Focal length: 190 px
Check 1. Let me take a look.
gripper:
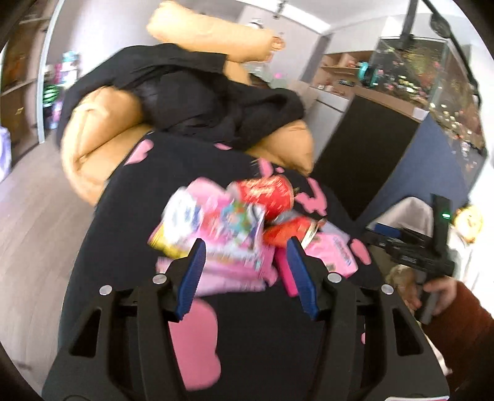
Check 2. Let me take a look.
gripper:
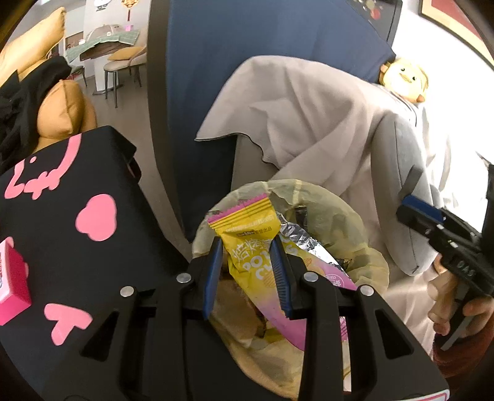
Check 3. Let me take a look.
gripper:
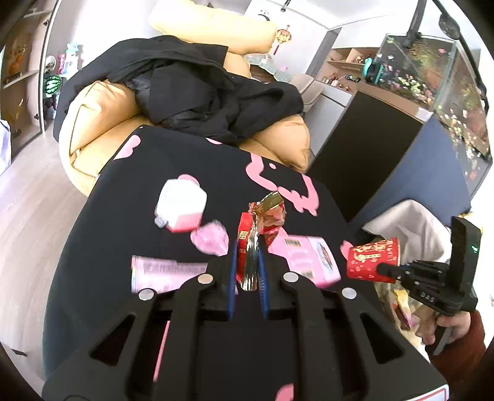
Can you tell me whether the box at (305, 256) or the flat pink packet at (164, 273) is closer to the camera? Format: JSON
{"value": "flat pink packet"}
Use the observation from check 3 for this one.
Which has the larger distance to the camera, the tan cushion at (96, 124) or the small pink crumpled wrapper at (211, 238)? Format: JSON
{"value": "tan cushion"}
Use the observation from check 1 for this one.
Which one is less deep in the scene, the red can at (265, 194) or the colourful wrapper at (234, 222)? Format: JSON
{"value": "colourful wrapper"}
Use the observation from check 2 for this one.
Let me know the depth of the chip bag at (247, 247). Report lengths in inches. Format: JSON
{"value_in": 4.7}
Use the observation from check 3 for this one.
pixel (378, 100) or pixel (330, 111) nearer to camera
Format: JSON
{"value": "pixel (378, 100)"}
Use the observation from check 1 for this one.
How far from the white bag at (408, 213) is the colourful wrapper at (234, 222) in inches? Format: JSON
{"value_in": 26.0}
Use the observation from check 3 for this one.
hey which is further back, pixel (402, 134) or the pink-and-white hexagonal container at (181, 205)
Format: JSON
{"value": "pixel (402, 134)"}
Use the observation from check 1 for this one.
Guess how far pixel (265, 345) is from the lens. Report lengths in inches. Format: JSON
{"value_in": 5.9}
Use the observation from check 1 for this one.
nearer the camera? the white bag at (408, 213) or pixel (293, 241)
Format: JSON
{"value": "pixel (293, 241)"}
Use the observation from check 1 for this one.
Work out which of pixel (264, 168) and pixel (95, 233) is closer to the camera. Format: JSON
{"value": "pixel (95, 233)"}
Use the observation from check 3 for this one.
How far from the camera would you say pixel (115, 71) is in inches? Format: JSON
{"value_in": 12.4}
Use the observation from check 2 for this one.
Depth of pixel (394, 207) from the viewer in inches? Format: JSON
{"value_in": 7.7}
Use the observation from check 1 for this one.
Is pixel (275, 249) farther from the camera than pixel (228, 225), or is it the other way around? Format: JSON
{"value": "pixel (275, 249)"}
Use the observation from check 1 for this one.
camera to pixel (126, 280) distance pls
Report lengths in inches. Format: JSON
{"value_in": 5.6}
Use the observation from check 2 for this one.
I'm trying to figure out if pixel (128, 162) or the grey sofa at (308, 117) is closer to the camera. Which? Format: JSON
{"value": "grey sofa at (308, 117)"}
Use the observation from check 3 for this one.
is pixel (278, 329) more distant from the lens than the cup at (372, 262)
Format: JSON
{"value": false}
